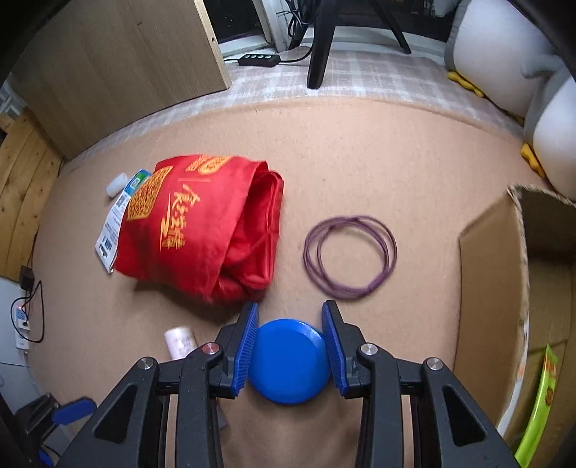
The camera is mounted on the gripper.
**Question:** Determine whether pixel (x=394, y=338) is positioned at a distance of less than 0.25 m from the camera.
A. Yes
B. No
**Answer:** A

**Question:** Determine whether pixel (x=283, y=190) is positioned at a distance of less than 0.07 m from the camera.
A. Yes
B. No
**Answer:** B

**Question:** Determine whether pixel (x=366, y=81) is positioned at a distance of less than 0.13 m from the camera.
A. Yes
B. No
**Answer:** B

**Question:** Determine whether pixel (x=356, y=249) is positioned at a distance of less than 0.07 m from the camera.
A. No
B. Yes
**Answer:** A

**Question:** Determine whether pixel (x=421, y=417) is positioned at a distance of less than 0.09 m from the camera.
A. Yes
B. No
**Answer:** A

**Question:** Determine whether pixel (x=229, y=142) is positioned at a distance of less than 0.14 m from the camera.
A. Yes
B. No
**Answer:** B

